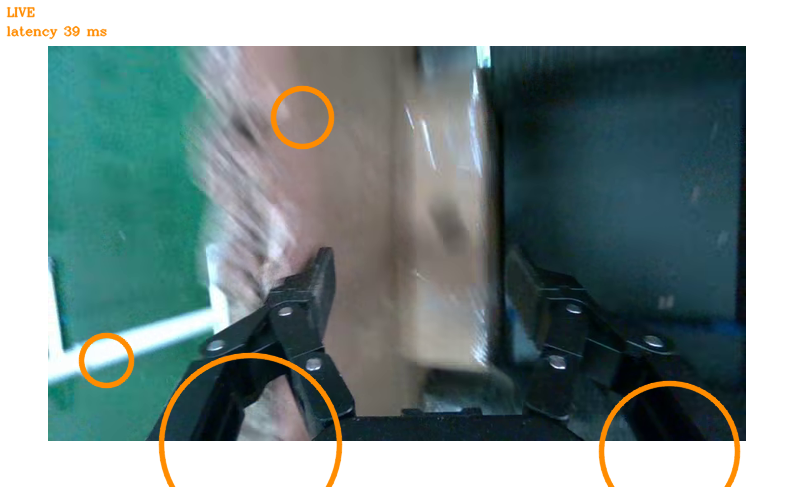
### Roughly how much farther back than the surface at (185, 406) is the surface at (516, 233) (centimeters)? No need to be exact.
17 cm

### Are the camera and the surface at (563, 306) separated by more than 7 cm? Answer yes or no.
Yes

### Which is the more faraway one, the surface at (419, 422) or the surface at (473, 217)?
The surface at (473, 217)

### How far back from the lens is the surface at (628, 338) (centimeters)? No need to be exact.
10 cm

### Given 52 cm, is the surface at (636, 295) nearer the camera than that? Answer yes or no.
Yes

